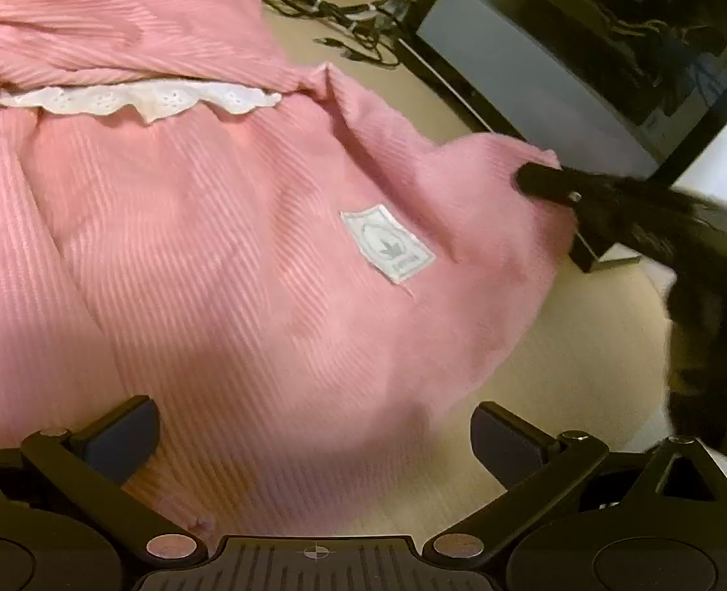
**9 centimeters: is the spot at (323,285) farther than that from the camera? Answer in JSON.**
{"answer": true}

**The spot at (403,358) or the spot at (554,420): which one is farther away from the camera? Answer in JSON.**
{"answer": "spot at (554,420)"}

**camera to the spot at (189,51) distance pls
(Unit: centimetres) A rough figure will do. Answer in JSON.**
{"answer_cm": 24}

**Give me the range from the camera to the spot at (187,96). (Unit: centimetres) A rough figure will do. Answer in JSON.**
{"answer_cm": 23}

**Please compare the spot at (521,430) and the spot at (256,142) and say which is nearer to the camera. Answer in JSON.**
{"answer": "spot at (521,430)"}

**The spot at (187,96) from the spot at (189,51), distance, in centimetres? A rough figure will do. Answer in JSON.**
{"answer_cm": 4}

